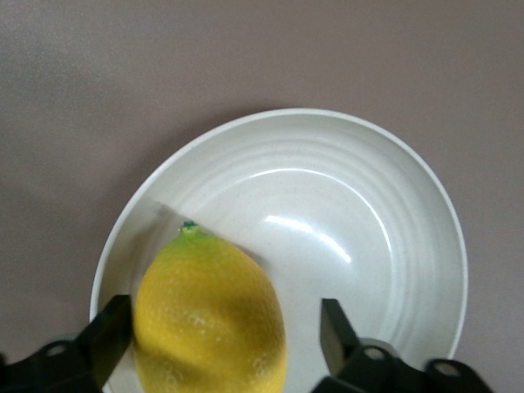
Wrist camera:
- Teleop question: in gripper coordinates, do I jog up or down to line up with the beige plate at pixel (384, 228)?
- Up
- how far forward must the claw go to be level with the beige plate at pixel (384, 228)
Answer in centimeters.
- 3 cm
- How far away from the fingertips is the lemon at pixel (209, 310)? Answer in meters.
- 0.05 m
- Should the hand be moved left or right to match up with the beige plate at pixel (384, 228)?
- Right
